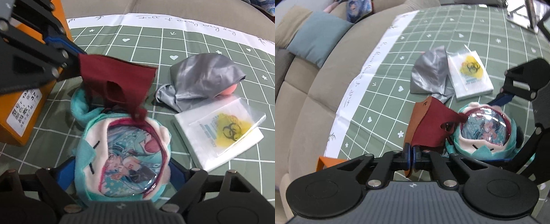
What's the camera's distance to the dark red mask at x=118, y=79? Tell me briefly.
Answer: Roughly 5.5 inches.
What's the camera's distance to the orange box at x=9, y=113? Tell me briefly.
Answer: Roughly 5.4 inches.
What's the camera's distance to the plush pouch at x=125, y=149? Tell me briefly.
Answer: Roughly 5.3 inches.
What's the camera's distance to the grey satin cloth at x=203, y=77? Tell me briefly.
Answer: Roughly 7.1 inches.
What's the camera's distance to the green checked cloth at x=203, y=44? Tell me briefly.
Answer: Roughly 11.6 inches.
